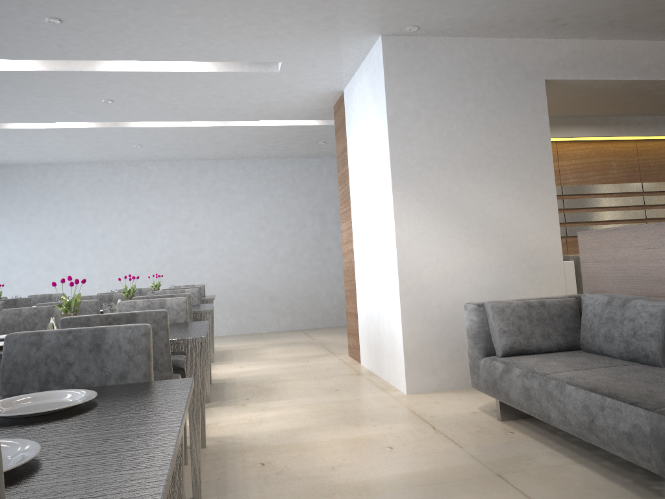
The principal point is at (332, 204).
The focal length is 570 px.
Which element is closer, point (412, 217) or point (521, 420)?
point (521, 420)

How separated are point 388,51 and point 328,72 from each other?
0.85 meters

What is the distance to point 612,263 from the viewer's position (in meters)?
3.32

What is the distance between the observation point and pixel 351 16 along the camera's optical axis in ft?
12.4

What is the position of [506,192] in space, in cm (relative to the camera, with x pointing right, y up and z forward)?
(125, 8, 415)

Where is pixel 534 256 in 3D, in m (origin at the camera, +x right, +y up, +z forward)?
(1.45, -0.37, 4.13)

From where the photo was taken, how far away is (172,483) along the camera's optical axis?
51.7 inches

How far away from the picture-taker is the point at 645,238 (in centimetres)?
305

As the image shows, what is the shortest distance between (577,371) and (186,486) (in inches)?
70.4

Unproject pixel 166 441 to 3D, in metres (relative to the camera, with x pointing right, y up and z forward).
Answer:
(-0.25, -0.36, 0.88)

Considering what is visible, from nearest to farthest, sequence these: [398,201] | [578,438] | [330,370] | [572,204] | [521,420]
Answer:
[578,438] → [521,420] → [398,201] → [330,370] → [572,204]

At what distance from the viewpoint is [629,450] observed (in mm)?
2033

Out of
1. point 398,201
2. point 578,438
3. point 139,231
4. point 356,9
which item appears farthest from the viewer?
point 139,231

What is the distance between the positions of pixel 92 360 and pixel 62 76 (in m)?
3.69

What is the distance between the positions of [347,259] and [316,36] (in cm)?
225

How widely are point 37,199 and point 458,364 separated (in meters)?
6.30

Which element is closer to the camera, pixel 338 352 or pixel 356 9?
pixel 356 9

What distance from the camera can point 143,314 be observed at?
2.12 meters

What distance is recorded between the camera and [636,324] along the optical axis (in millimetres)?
2717

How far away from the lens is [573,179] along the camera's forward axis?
5.70 metres

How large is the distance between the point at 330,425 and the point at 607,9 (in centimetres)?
324

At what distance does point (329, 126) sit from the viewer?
6708 mm

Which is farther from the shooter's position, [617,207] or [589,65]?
[617,207]
